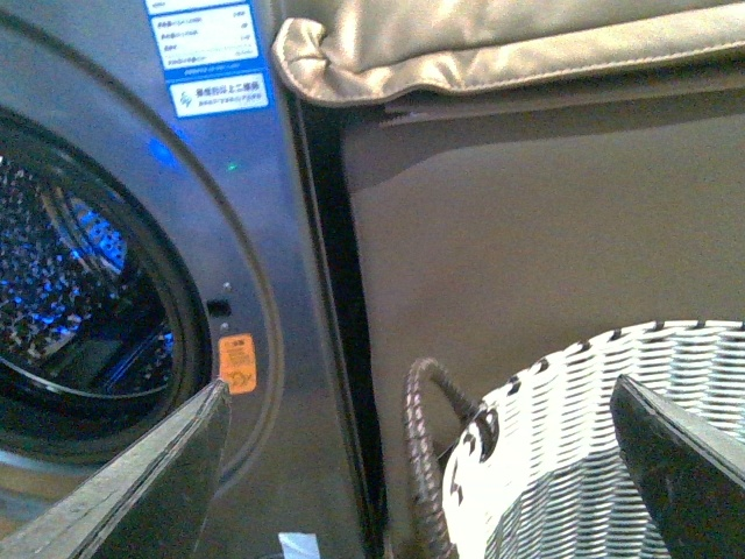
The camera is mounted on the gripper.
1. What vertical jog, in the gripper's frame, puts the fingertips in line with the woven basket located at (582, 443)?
Down by 0.242 m.
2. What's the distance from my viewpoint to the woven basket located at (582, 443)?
~0.391 m.
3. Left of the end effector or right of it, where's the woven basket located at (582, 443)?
Right.
